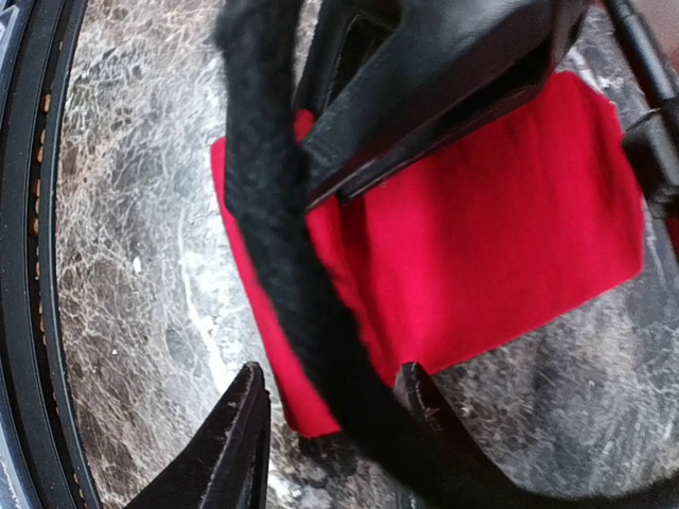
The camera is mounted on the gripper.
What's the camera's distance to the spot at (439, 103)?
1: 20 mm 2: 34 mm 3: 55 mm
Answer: 3
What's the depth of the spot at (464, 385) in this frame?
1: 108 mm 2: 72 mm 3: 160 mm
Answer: 1
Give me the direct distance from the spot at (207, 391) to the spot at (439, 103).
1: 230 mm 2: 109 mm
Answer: 2
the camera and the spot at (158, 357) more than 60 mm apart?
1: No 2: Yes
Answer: 2
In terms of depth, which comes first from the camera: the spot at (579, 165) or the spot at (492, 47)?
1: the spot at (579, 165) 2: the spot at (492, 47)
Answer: 2
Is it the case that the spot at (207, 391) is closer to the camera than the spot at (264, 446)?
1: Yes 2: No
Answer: 2
